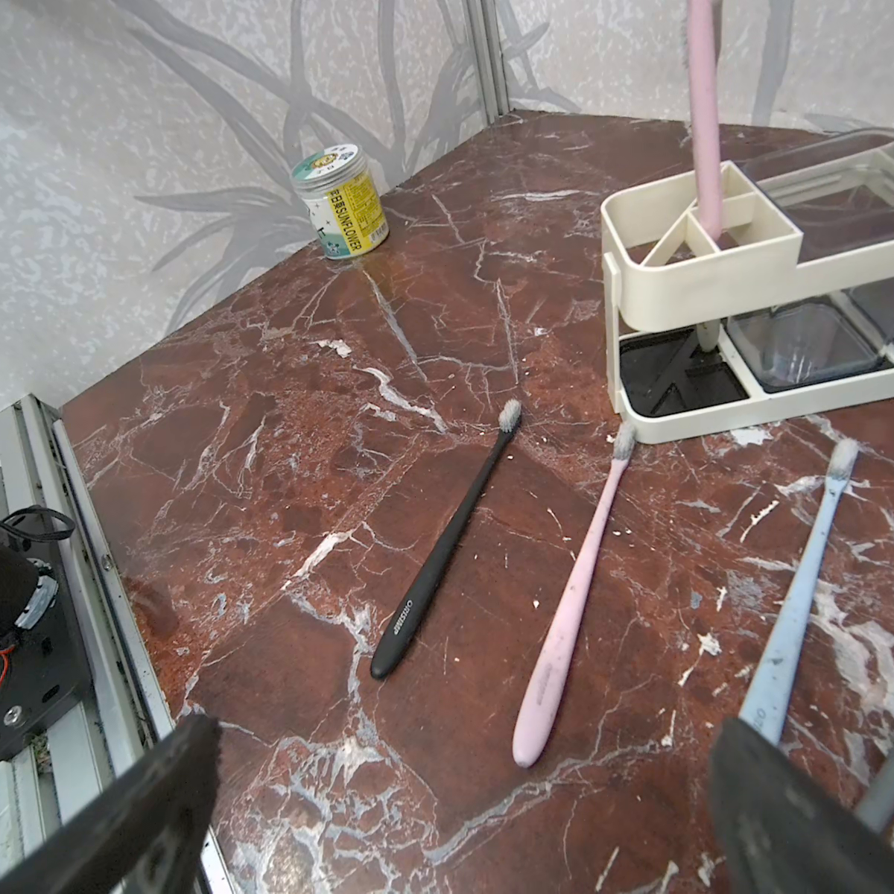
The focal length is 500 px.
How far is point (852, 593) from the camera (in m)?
0.231
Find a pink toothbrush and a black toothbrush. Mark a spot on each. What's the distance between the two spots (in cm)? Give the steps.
Pink toothbrush: pixel (553, 665), depth ~ 23.7 cm
Black toothbrush: pixel (398, 635), depth ~ 26.6 cm
Offset in the image plane ~ 7.6 cm
Depth offset = 26.6 - 23.7 = 2.9 cm
Total distance = sqrt(offset in the image plane**2 + depth offset**2) = sqrt(7.6**2 + 2.9**2) = 8.1 cm
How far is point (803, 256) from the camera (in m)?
0.241
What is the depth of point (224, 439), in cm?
42.4
